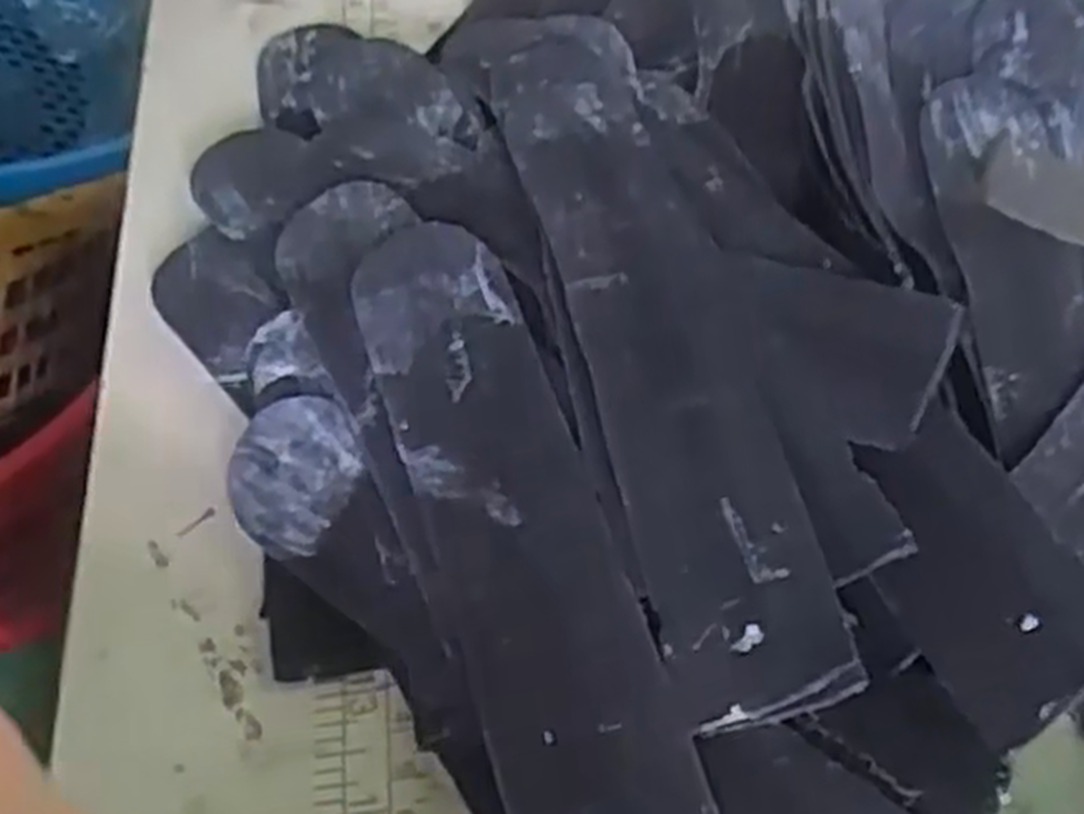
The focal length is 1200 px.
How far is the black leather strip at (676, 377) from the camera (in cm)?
28.5
